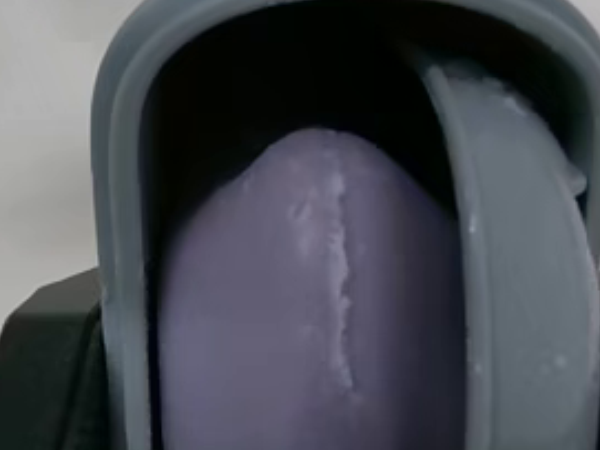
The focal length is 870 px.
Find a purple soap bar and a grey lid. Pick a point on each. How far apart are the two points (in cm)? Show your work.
Purple soap bar: at (313, 280), depth ≈ 5.9 cm
Grey lid: at (534, 340), depth ≈ 5.9 cm
Offset across the image ≈ 1.6 cm
Depth offset = 5.9 - 5.9 = 0.0 cm
Straight-line distance = √(offset across the image² + depth offset²) = √(1.6² + 0.0²) = 1.6 cm
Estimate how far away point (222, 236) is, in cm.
6.4
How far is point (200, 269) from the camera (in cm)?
6.5
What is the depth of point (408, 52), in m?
0.065
